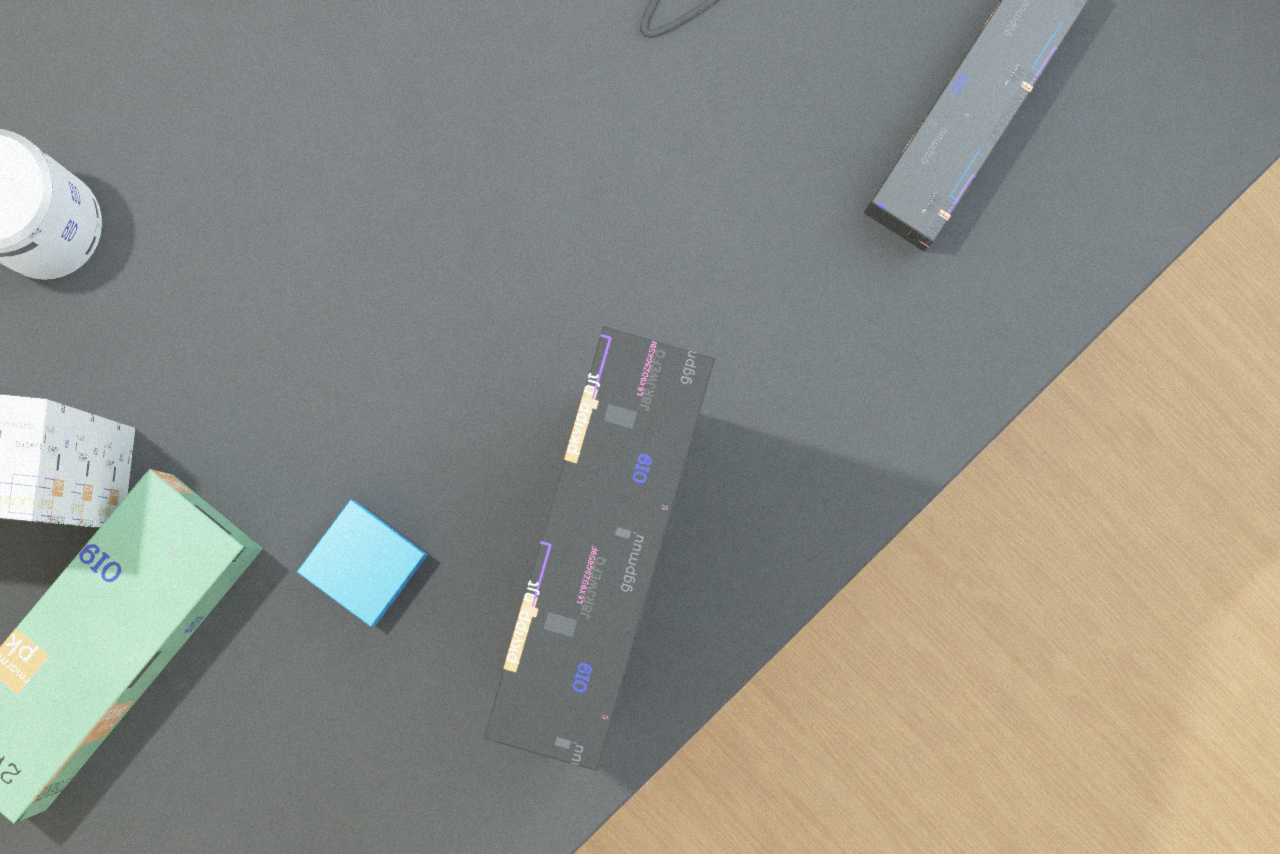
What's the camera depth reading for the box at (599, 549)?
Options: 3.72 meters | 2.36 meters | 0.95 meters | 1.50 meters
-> 0.95 meters
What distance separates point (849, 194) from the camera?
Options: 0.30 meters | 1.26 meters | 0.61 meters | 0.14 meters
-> 1.26 meters
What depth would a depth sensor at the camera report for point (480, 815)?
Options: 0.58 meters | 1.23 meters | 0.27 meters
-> 1.23 meters
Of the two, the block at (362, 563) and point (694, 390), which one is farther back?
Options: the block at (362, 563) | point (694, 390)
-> the block at (362, 563)
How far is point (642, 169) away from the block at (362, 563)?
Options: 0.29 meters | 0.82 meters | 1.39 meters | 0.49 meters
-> 0.29 meters
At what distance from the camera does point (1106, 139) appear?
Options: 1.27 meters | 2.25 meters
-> 1.27 meters
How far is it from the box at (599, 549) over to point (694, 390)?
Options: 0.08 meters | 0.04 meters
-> 0.08 meters
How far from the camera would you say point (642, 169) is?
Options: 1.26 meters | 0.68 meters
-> 1.26 meters
